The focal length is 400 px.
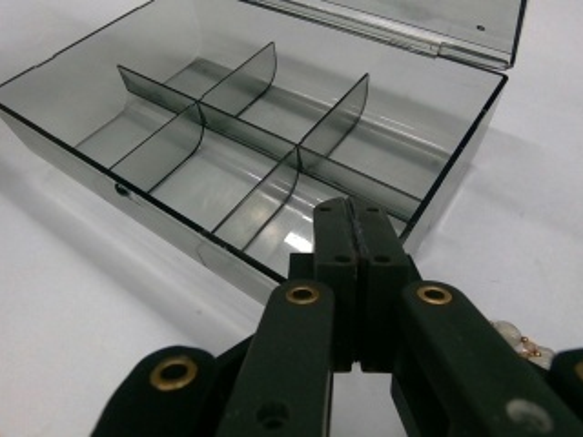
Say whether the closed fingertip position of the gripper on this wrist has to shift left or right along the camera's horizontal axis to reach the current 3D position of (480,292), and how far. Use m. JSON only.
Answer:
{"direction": "right", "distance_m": 0.056}

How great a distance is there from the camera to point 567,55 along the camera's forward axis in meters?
0.228

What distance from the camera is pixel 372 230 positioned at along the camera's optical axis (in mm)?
87

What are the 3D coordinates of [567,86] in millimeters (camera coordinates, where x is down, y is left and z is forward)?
(-74, -154, 212)

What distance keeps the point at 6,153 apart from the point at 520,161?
0.262m

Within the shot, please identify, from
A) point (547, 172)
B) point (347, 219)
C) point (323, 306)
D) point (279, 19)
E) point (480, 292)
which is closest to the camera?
point (323, 306)

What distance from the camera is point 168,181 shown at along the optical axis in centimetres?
19.2

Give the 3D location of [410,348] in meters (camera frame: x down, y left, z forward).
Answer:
(0.023, -0.021, 0.068)

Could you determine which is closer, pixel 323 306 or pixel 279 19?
pixel 323 306

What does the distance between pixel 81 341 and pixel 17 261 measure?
5.4 centimetres

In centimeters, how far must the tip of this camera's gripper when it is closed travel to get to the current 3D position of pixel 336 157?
9.0

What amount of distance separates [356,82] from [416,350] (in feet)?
0.497

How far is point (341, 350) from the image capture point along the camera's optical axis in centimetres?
7.7

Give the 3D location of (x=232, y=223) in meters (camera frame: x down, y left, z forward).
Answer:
(0.002, 0.026, 0.175)

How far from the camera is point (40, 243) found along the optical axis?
0.179 metres

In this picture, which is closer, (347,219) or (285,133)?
(347,219)

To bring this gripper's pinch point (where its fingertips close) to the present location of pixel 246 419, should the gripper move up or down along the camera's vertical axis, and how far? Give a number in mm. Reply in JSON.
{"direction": "down", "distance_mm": 17}

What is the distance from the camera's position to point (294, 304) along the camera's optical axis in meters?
0.067

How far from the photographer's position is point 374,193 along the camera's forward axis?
0.525 ft

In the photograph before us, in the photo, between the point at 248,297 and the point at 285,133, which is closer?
the point at 248,297

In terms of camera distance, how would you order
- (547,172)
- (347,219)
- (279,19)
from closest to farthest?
(347,219), (547,172), (279,19)

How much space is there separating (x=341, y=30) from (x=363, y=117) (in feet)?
0.150

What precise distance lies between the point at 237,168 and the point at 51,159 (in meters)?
0.085

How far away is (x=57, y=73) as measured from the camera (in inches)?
7.47

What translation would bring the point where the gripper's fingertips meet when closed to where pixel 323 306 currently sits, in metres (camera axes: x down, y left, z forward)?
(0.008, 0.010, -0.046)

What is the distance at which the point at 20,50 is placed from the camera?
282mm

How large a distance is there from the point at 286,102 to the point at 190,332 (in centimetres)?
13.5
